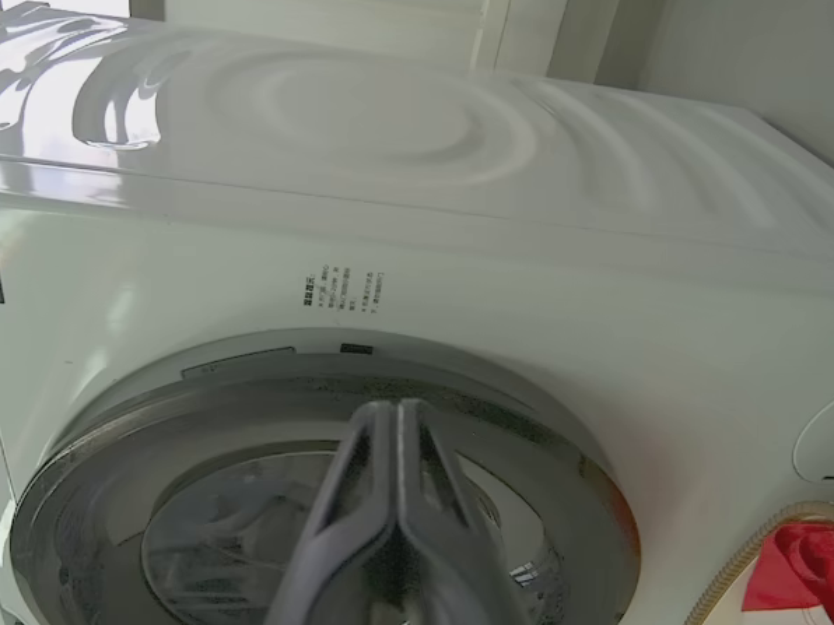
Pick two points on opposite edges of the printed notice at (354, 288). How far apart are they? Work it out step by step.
Physical size: about 4.7 cm
Opposite edges: (303, 284), (383, 291)
Size in pixels = sqrt((383 - 303)^2 + (291 - 284)^2) = 80 px
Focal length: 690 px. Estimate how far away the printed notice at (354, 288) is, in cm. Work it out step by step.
Distance = focal length * physical size / size in pixels = 690 * 4.7 / 80 = 40.5 cm
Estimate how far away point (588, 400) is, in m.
0.451
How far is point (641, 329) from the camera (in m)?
0.418
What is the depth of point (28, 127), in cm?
46.3
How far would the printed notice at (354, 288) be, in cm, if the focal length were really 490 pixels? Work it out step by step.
Distance = focal length * physical size / size in pixels = 490 * 4.7 / 80 = 28.8 cm
